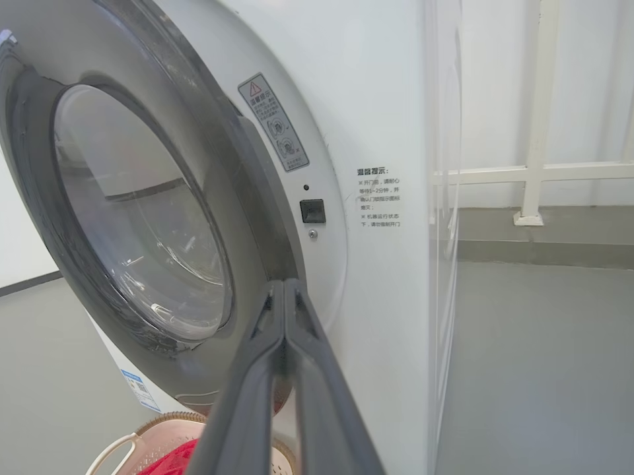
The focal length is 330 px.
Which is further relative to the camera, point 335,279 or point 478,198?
point 478,198

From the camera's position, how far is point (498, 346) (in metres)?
0.673

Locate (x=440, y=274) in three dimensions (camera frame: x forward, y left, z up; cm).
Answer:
(31.3, -11.3, -3.5)

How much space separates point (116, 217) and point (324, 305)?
30.8cm

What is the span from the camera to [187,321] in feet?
1.295

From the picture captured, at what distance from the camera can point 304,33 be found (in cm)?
21.2

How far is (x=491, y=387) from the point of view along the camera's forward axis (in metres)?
0.597

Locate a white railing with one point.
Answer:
(539, 171)

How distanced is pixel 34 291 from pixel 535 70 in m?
1.808

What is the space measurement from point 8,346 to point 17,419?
0.372 metres

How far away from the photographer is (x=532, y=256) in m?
0.862

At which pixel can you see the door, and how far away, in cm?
[31,152], 33.1 cm

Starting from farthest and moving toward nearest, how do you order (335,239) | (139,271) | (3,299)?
(3,299) > (139,271) > (335,239)

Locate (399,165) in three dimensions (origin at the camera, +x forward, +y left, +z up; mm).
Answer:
(226, -55, 48)

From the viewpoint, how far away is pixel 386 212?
24.4 centimetres

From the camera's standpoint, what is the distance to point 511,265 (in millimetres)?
889

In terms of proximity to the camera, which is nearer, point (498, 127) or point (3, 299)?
point (498, 127)

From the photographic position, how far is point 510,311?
2.466 feet

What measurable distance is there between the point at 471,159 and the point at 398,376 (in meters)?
0.791
